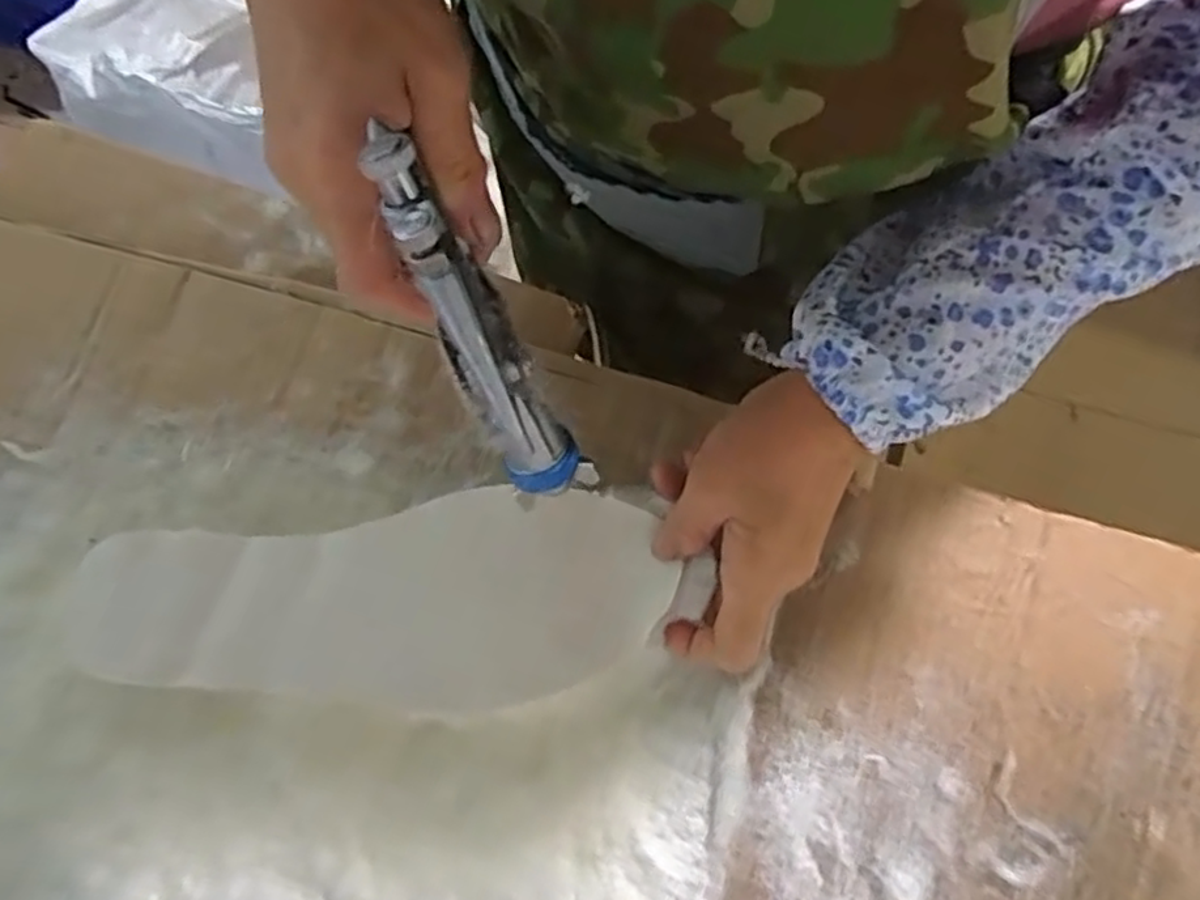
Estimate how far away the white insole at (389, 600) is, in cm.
36.6
